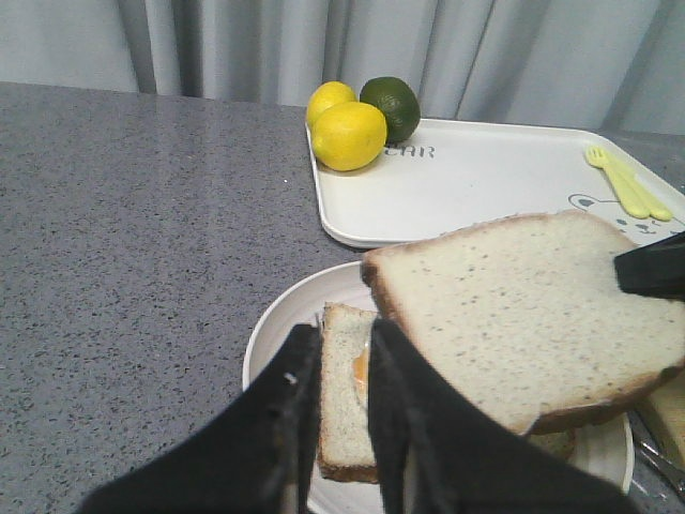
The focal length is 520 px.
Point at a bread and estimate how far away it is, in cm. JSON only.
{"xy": [512, 304], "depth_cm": 23.8}
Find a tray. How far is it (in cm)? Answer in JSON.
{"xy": [460, 174], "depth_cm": 54.3}
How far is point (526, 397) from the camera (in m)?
0.209
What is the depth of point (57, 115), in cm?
55.4
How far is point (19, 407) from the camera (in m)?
0.263
